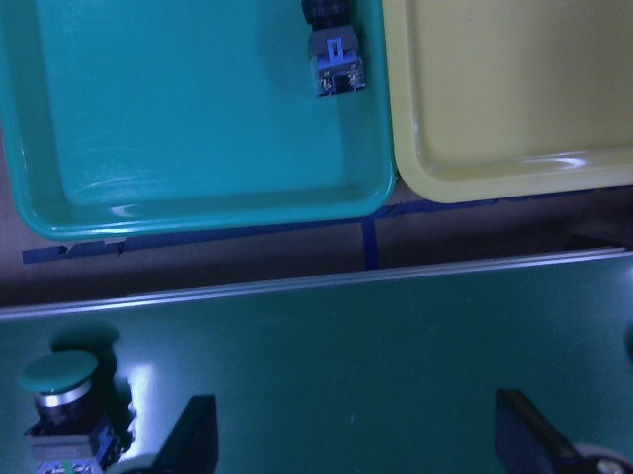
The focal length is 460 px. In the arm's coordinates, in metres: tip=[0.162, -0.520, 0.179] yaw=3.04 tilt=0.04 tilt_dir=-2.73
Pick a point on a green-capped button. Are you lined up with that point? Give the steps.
Green-capped button: at (55, 372)
Going straight down, the gripper lands at: (332, 322)
Error right in the picture ≈ -0.158 m
Error up in the picture ≈ -0.022 m
Picture right, in the arm's axes = (cos(yaw), sin(yaw)) = (cos(3.04), sin(3.04)) = (-0.995, 0.101)
Picture up, in the arm's axes = (-sin(yaw), cos(yaw)) = (-0.101, -0.995)
Move = error right · picture right + error up · picture up = -0.158 · (-0.995, 0.101) + (-0.022) · (-0.101, -0.995) = (0.159, 0.006) m
Goal = tip + move = (0.162, -0.520) + (0.159, 0.006) = (0.321, -0.514) m
Distance to move = √(0.159² + 0.006²) = 0.159 m
Lined up (within 0.02 m)? 0.159 ≥ 0.02, so no
